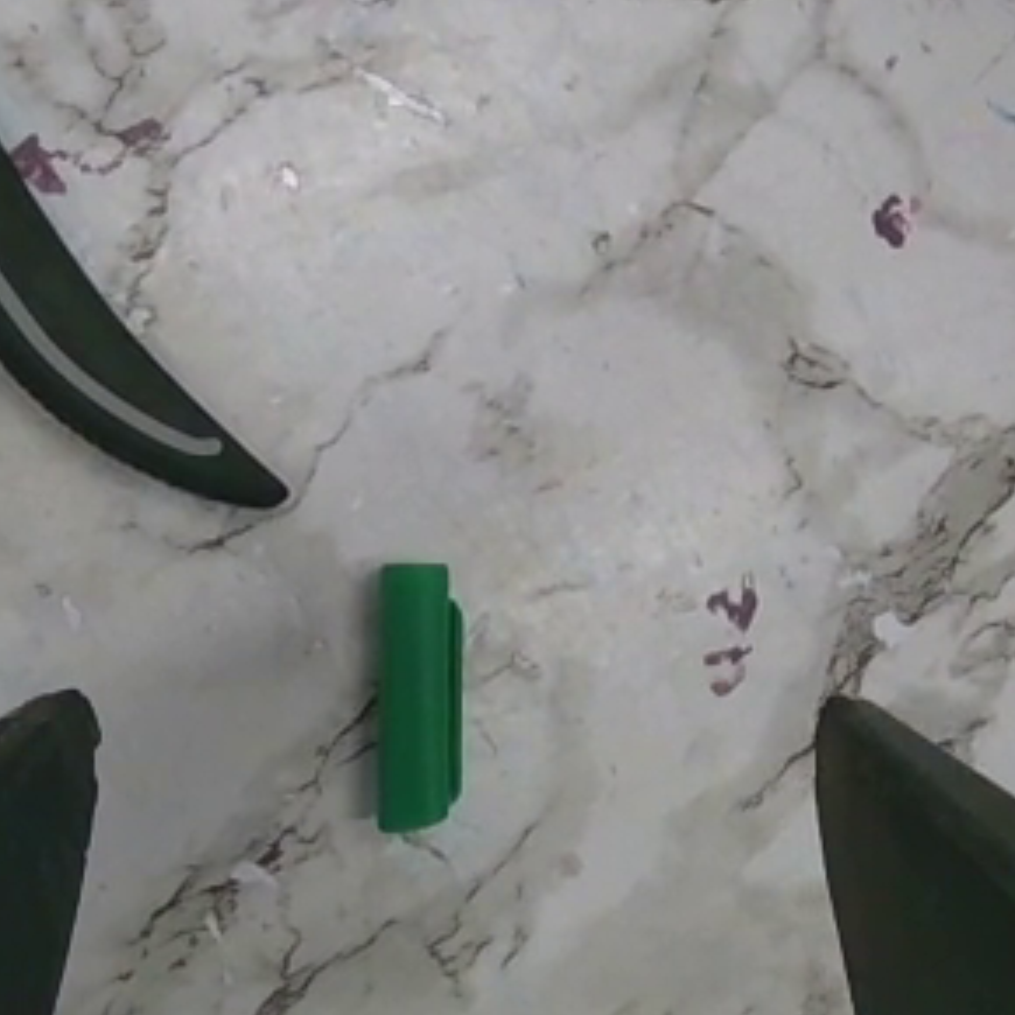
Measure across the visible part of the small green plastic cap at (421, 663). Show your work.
Physical size ≈ 4.1 cm
Edges: (421, 565), (421, 827)
Size in pixels = 827 − 565 = 262 px
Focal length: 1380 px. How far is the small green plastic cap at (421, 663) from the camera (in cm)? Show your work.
Depth = focal length × physical size / size in pixels = 1380 × 4.1 / 262 = 21.6 cm
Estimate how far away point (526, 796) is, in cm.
23.1
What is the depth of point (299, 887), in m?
0.217
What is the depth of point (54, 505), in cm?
20.3
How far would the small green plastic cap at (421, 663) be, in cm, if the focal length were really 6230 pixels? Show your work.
Depth = focal length × physical size / size in pixels = 6230 × 4.1 / 262 = 97.5 cm
